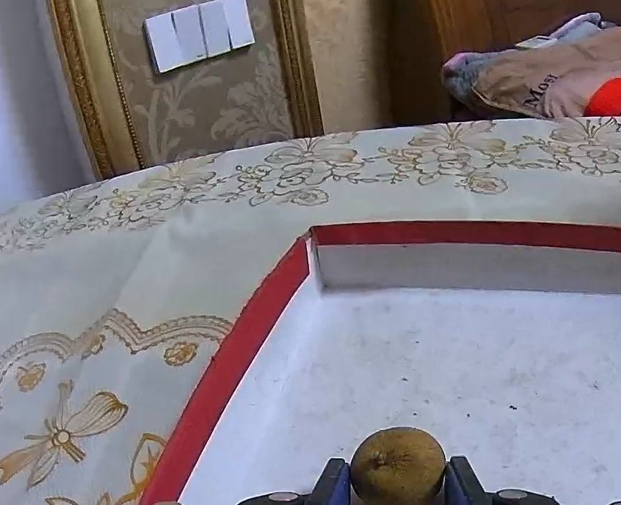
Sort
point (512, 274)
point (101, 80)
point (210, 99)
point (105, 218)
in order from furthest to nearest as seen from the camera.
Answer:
point (210, 99)
point (101, 80)
point (105, 218)
point (512, 274)

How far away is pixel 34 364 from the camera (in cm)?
27.4

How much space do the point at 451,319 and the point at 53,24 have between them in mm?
697

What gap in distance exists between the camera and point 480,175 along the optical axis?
0.363 m

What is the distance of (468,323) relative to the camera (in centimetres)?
22.7

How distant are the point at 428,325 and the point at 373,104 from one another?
37.04 inches

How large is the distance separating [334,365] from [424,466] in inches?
3.44

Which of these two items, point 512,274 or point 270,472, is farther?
point 512,274

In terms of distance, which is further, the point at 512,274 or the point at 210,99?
the point at 210,99

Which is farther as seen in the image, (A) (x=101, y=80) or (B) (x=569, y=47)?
(B) (x=569, y=47)

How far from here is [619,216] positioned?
29.1cm

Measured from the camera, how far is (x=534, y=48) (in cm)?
105.2

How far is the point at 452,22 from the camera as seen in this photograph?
3.244 ft

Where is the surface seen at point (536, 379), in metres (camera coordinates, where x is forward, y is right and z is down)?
(0.191, 0.089, 0.049)

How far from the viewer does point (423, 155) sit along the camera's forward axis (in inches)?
16.07

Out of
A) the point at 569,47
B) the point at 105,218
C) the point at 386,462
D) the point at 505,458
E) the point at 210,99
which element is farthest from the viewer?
the point at 569,47

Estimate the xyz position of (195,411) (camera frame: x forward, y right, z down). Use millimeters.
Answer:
(172, -40, 52)

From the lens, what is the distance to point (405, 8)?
3.287 feet

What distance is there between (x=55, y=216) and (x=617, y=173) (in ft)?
1.589

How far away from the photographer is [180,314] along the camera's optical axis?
281 millimetres

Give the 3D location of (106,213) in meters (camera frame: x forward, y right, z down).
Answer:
(0.435, -0.177, -0.039)

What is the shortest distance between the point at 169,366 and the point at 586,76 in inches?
36.26

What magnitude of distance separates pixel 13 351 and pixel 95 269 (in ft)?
0.279
